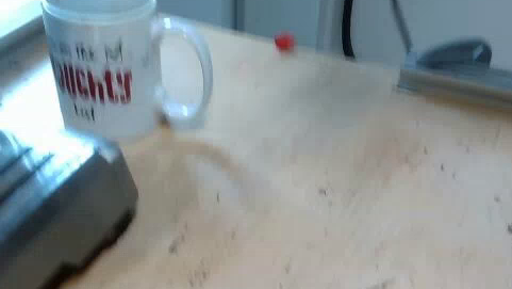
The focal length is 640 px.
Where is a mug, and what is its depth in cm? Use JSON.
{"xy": [104, 58], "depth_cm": 45.3}
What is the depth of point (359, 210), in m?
0.454
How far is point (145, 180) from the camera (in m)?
0.465
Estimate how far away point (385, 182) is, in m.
0.482
